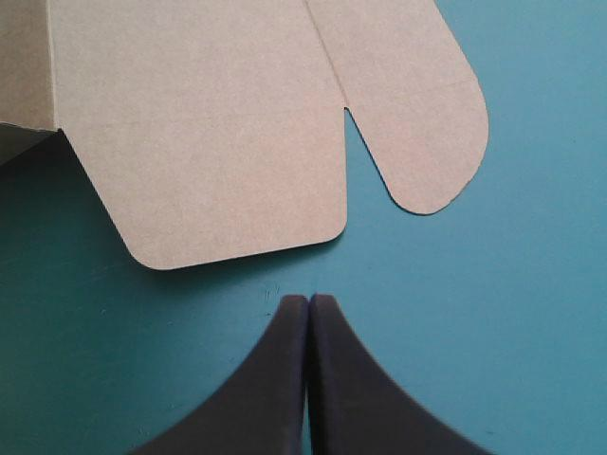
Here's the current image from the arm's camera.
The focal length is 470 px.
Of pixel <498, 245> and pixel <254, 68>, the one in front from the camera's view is pixel <498, 245>.
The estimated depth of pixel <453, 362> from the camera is twenty-five centimetres.
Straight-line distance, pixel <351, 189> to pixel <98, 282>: sixteen centimetres.
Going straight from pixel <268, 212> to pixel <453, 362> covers thirteen centimetres.
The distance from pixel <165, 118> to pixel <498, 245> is twenty-two centimetres.
